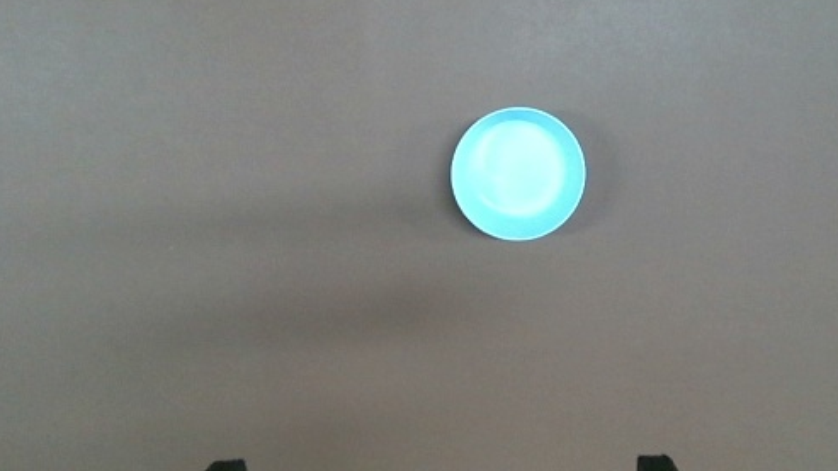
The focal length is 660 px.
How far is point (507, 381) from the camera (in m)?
0.669
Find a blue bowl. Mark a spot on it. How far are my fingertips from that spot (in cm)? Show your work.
Where the fingertips would meet: at (443, 468), depth ≈ 16.4 cm
Blue bowl: at (519, 158), depth ≈ 61.4 cm
Forward = object depth - fingertip depth = 61.4 - 16.4 = 45.0 cm
Right of the fingertips ≈ 4.1 cm
Down from the fingertips ≈ -12.5 cm
Straight-line distance = √(forward² + right² + down²) = √(45.0² + 4.1² + (-12.5)²) = 46.9 cm
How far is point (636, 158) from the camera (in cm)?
62.0
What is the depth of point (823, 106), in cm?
60.7
